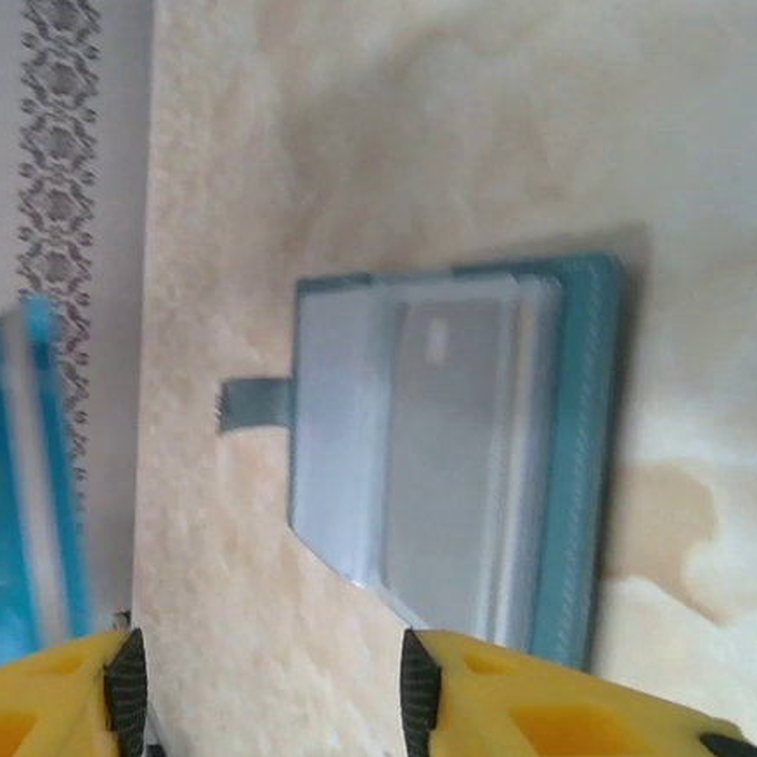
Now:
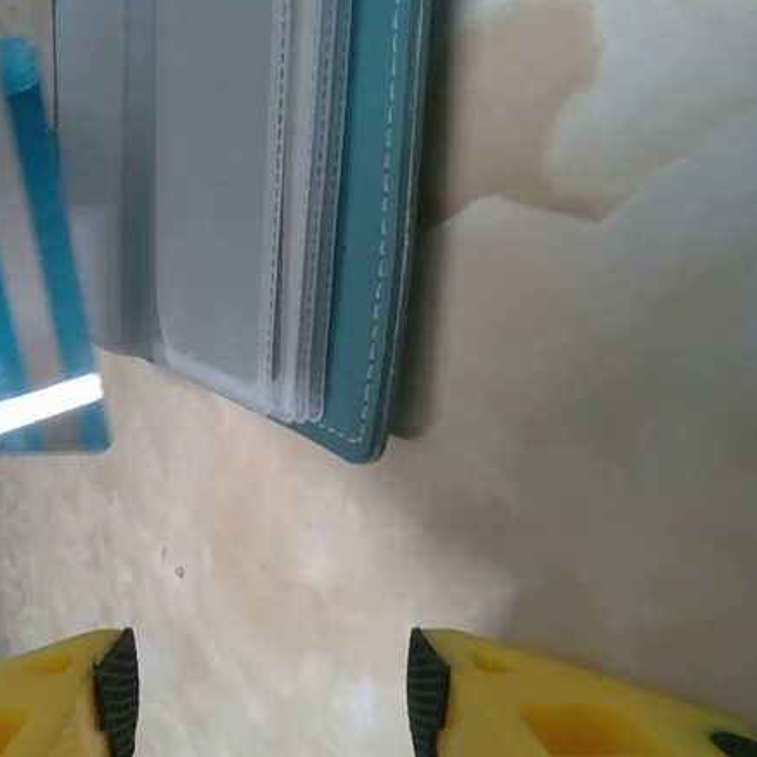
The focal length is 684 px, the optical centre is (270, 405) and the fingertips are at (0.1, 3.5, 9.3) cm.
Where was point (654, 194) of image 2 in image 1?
[756, 626]
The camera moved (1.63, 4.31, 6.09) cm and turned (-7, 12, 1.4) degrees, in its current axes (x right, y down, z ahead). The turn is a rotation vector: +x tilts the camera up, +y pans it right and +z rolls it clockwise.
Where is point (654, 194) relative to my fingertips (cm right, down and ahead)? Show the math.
Match in image 1: (756, 626)
Lens distortion: small
Corrected for the turn = (756, 626) rotated by (7, -12, -1.4) degrees = (559, 509)
Parallax in y = 509 − 194 = 315 px
Pixels from centre = 509 − 405 = 104 px
Depth = (focal length × move down − pixels from centre × move ahead) ÷ parallax = (684 × 4.31 − 104 × 6.09) ÷ 315 = (2948.04 − 633.36) ÷ 315 = 2314.68 ÷ 315 = 7.3 cm
Right of the camera = (x − centre x) × depth ÷ focal length = (654 − 270) × 7.3 ÷ 684 = 4.1 cm
Down from the camera = (y − centre y) × depth ÷ focal length = (194 − 405) × 7.3 ÷ 684 = -2.3 cm
From the fingertips = (right, down, depth) − fingertips = (4.1, -2.3, 7.3) − (0.1, 3.5, 9.3) = (4.0, -5.8, -2.0) cm
Between the fingers? no
